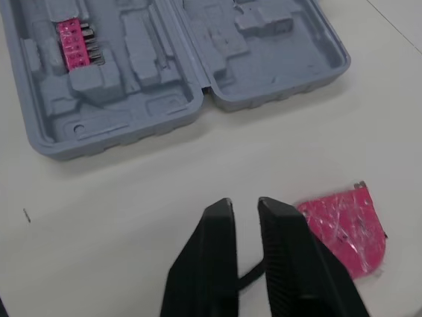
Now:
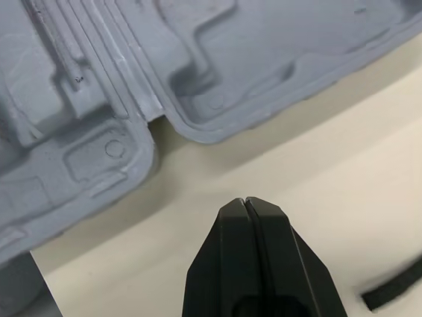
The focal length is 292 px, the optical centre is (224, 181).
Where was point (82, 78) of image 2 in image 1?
[166, 66]
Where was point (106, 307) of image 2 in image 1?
[152, 188]
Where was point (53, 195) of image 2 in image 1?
[136, 120]
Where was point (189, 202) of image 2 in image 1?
[211, 139]
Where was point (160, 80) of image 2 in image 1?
[210, 71]
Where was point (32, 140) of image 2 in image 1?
[131, 90]
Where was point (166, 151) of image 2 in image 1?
[202, 112]
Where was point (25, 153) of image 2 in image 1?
[126, 96]
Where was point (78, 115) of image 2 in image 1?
[162, 81]
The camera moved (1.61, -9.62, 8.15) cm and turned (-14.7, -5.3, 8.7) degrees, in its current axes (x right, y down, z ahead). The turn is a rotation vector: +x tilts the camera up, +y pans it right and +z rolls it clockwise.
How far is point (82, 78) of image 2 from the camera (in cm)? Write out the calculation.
In image 1: (166, 66)
Lens distortion: small
Without the rotation = (166, 66) rotated by (14.7, 5.3, -8.7) degrees = (162, -19)
Disparity in y = -19 - 78 = -97 px
Pixels from centre = -19 - 181 = -200 px
Depth = (focal length × move down - pixels from centre × move ahead) / disparity = (292 × (-9.62) - (-200) × 8.15) / (-97) = (-2809.04 - (-1630)) / (-97) = -1179.04 / (-97) = 12.2 cm
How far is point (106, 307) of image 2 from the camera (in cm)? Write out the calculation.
In image 1: (152, 188)
Lens distortion: small
Without the rotation = (152, 188) rotated by (14.7, 5.3, -8.7) degrees = (175, 122)
Disparity in y = 122 - 307 = -185 px
Pixels from centre = 122 - 181 = -59 px
Depth = (focal length × move down - pixels from centre × move ahead) / disparity = (292 × (-9.62) - (-59) × 8.15) / (-185) = (-2809.04 - (-480.85)) / (-185) = -2328.19 / (-185) = 12.6 cm
